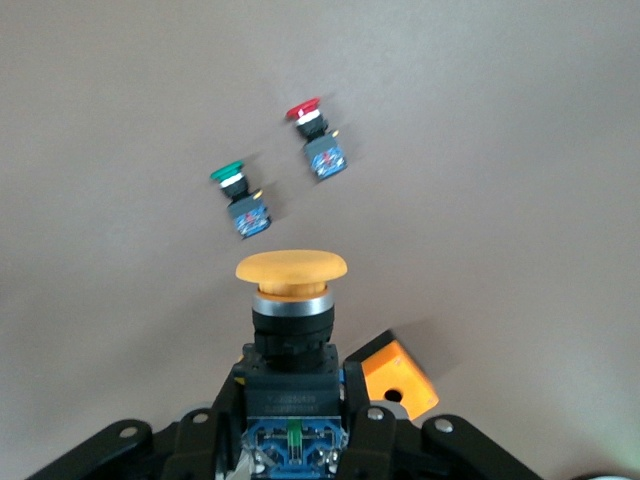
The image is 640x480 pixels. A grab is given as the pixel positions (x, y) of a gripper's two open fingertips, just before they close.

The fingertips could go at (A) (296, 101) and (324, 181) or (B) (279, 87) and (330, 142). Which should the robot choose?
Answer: A

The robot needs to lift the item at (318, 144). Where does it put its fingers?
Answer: [[294, 151], [345, 126]]

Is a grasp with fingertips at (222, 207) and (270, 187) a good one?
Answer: Yes

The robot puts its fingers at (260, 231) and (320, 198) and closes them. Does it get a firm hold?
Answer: No

